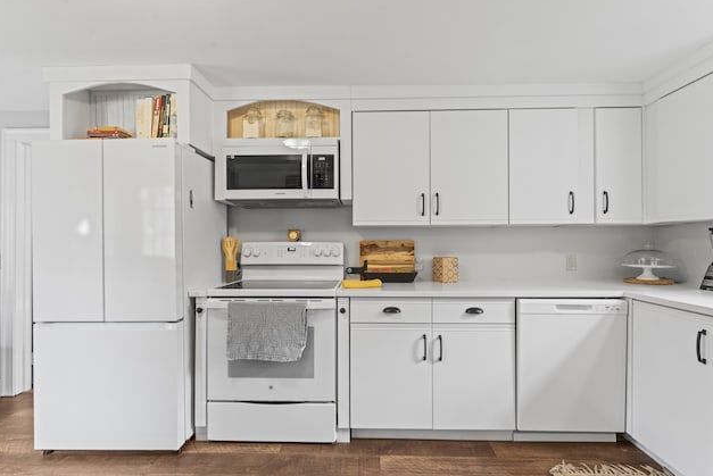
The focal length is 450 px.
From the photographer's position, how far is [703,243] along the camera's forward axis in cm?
277

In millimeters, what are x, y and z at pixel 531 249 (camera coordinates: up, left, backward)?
(-82, -1261, -3250)

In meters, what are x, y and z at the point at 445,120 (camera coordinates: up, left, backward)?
(0.76, -0.58, -2.93)

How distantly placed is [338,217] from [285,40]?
4.42 ft

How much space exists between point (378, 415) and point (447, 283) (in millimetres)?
949

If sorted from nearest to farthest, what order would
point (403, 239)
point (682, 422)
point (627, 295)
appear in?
point (682, 422) < point (627, 295) < point (403, 239)

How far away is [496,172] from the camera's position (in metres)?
2.93

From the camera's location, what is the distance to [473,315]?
2569 mm

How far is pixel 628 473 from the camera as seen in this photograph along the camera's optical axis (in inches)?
88.2

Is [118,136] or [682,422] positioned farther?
[118,136]

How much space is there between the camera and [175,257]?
7.91 ft

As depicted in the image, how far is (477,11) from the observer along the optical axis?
1964 mm

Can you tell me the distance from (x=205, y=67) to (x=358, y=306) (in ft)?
5.36

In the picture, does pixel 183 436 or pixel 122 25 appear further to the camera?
pixel 183 436

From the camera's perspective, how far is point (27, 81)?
282 cm

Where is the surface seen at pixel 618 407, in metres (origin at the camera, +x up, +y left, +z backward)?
(-0.94, -1.45, -2.50)

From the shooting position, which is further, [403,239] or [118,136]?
[403,239]

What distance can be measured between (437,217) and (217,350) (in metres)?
1.57

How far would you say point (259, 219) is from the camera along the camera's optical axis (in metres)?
3.30

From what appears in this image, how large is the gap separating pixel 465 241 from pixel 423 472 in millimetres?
1580

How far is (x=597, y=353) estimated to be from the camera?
2511 mm

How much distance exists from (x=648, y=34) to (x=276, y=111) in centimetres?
212

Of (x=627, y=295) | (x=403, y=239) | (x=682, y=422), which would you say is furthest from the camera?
(x=403, y=239)
